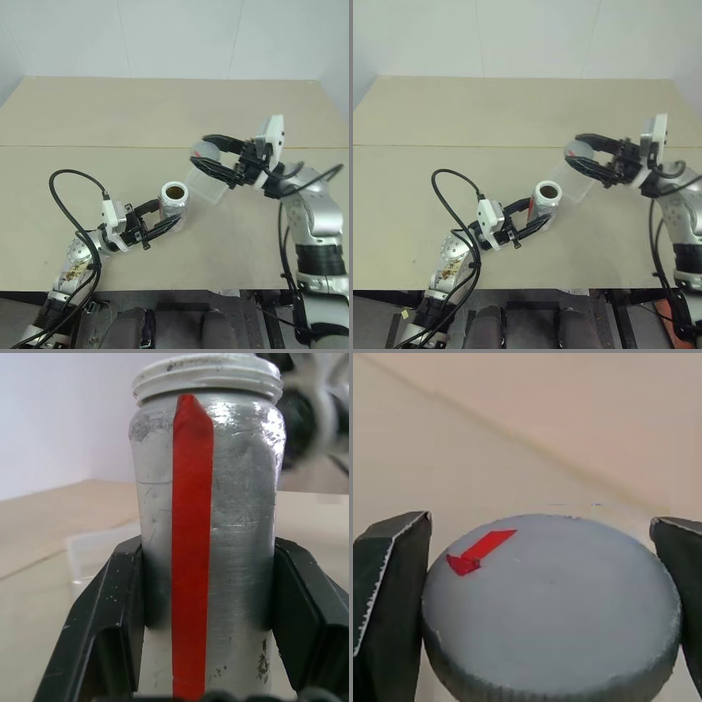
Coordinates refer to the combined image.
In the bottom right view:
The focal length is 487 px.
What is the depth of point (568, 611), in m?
0.081
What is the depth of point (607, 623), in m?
0.079
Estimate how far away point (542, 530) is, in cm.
9.9
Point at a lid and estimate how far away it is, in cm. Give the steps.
Position in the image: (550, 616)
Opposite edges: (423, 623), (680, 623)
Span in the image = 680 - 423 = 257 px
True span ≈ 4.3 cm
Depth = focal length * true span / span in the image = 487 * 4.3 / 257 = 8.1 cm
